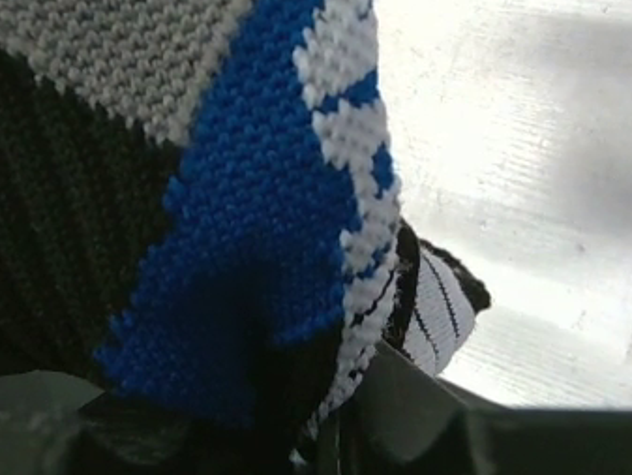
Prompt: How far away from the viewer does point (158, 340) sit?
Response: 8.2 cm

Prompt: Which one is farther, camera-wise: point (452, 205) or point (276, 235)?
Response: point (452, 205)

Prompt: Length of the straight line joining point (107, 34) and point (452, 205)?
Response: 37.2 cm

Prompt: Length of the straight line joining point (471, 74) and point (597, 380)?
Response: 18.0 cm

Prompt: What's the depth of point (107, 34) in this frame?
Response: 6.6 cm

